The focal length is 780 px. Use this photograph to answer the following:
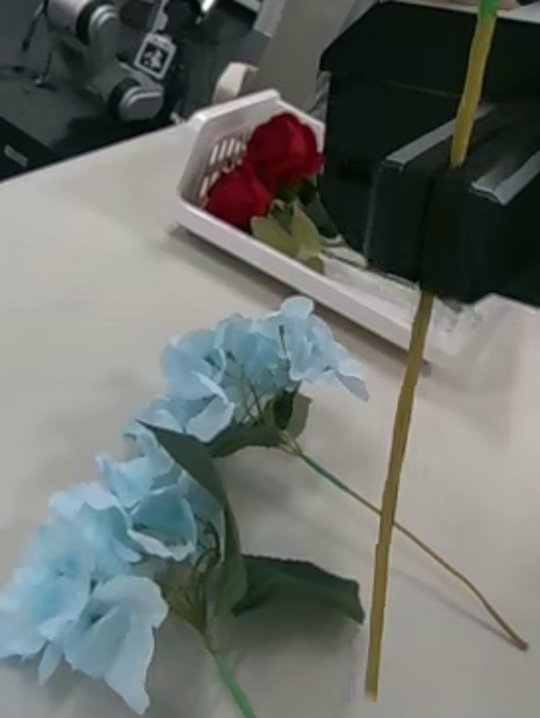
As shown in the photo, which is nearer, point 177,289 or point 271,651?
point 271,651

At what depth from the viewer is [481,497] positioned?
0.643 metres

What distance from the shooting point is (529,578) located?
22.94 inches

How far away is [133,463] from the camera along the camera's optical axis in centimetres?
41.8

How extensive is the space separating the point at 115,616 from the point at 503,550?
35.1 cm

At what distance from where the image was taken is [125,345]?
24.40 inches

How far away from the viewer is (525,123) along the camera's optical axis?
0.148 meters

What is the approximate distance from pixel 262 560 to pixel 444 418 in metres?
0.298

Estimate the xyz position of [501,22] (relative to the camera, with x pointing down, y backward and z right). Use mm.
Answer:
(-74, -161, 51)

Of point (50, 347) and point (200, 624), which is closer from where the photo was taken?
point (200, 624)

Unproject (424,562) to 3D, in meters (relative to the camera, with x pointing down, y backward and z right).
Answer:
(0.143, -0.552, 0.109)

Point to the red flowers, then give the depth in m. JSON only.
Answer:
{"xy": [262, 177], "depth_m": 0.836}

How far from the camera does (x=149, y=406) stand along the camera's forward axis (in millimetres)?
521

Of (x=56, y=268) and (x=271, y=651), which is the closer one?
(x=271, y=651)

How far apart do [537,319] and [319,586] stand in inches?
26.82

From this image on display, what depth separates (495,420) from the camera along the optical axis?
0.759m

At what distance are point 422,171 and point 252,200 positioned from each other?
2.307 ft

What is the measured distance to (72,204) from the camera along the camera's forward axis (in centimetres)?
76.5
